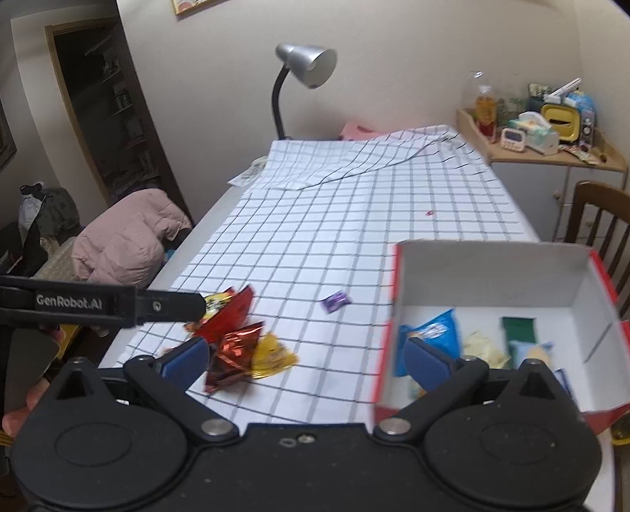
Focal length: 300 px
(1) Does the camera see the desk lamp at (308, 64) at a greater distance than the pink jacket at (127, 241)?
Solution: no
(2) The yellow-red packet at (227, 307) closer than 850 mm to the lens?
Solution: yes
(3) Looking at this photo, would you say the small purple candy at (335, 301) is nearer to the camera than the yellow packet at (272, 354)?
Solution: no
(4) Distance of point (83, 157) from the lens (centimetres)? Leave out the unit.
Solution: 165.0
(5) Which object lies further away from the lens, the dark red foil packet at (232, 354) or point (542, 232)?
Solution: point (542, 232)
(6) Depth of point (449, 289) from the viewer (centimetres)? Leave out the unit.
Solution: 37.7
